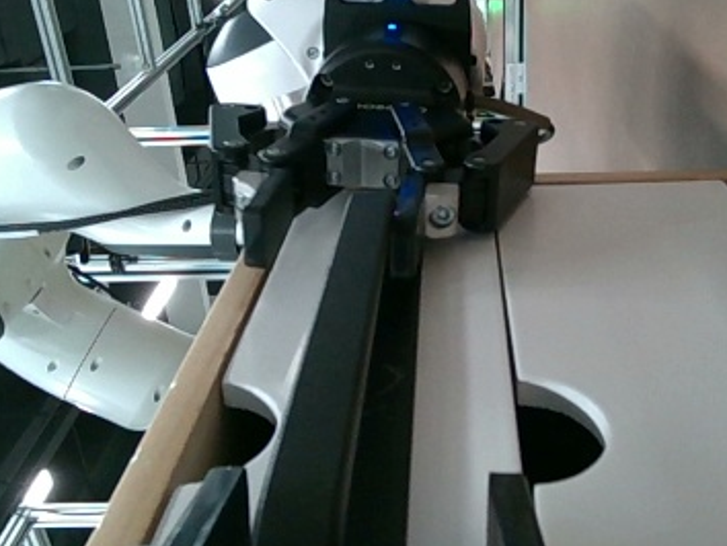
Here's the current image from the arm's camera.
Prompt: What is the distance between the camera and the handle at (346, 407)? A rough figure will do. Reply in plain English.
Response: The camera is 16 cm from the handle at (346, 407).

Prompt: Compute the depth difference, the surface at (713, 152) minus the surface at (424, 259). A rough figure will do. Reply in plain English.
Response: 12 cm farther.

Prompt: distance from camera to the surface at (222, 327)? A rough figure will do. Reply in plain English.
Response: It's roughly 25 cm from the lens.

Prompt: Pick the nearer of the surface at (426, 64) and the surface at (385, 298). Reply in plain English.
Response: The surface at (385, 298) is closest.

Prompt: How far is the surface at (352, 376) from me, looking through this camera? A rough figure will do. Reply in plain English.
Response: Estimated at 17 cm.

